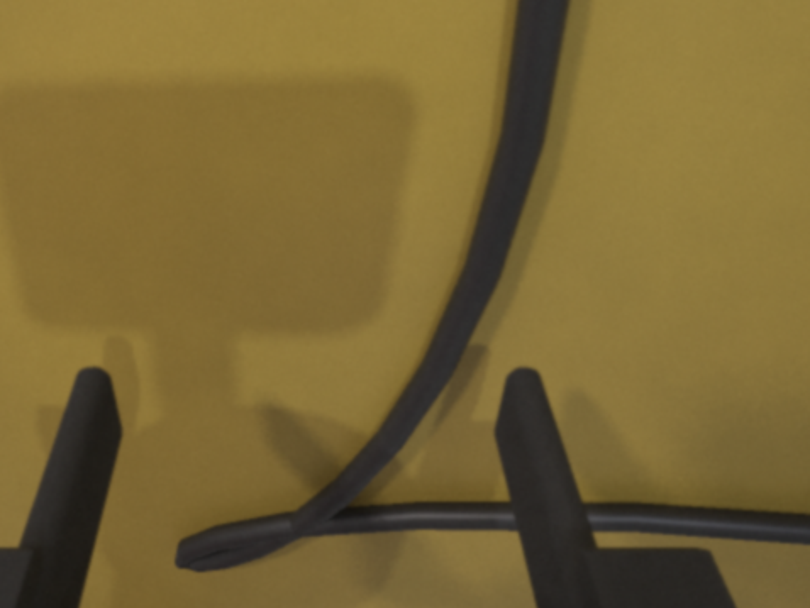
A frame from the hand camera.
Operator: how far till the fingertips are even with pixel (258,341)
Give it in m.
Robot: About 0.027 metres, forward only.
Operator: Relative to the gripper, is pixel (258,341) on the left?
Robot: yes
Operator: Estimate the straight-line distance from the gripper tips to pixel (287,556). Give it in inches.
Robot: I estimate 4.8 inches.
